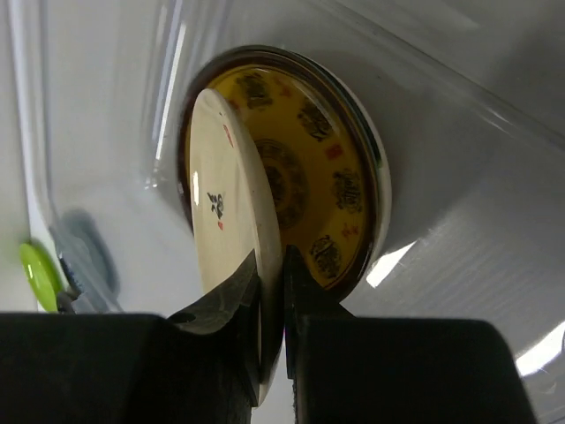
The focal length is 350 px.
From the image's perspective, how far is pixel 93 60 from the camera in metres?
0.34

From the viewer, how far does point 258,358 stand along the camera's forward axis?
0.354 feet

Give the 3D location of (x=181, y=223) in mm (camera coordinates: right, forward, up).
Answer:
(-102, 326, -14)

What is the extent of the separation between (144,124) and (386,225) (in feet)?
0.81

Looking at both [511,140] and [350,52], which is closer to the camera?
[511,140]

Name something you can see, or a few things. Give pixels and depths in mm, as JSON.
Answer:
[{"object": "amber plate", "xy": [327, 203], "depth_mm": 167}]

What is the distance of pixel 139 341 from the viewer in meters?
0.04

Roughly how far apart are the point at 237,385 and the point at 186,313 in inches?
0.85

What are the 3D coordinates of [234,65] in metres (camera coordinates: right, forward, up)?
(-0.029, 0.176, 0.073)

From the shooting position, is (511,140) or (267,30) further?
(267,30)

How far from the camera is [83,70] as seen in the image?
0.36 meters

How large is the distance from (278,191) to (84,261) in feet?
1.54

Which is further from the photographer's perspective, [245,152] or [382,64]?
[382,64]

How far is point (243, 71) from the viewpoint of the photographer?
0.570ft

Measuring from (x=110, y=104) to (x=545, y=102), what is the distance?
1.162ft

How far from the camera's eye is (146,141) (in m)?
0.32

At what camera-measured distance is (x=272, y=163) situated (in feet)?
0.58

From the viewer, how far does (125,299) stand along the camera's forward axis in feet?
1.53
